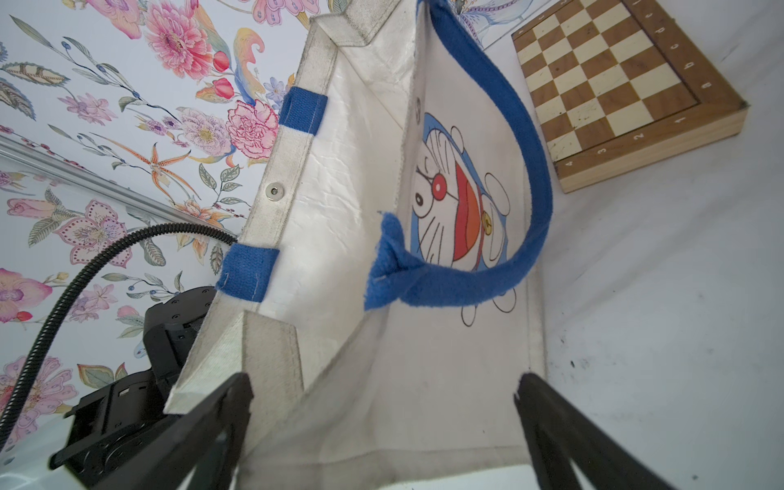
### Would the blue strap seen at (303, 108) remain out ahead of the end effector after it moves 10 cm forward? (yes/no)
yes

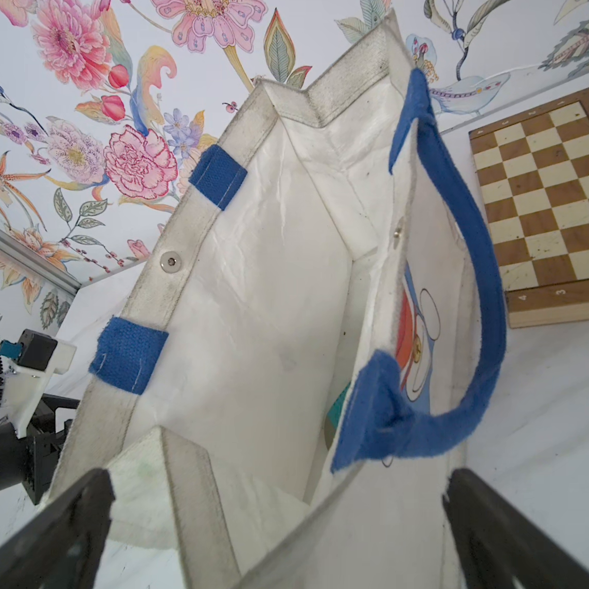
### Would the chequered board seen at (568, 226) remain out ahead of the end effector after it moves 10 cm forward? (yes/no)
yes

